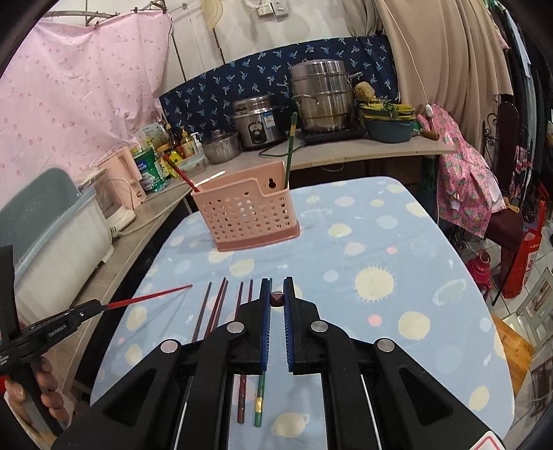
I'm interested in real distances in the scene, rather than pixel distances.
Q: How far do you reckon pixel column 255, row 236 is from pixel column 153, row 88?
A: Around 1253 mm
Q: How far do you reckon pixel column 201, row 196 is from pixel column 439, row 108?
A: Around 1216 mm
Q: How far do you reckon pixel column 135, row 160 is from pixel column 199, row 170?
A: Around 314 mm
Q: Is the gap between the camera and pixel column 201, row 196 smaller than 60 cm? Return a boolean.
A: True
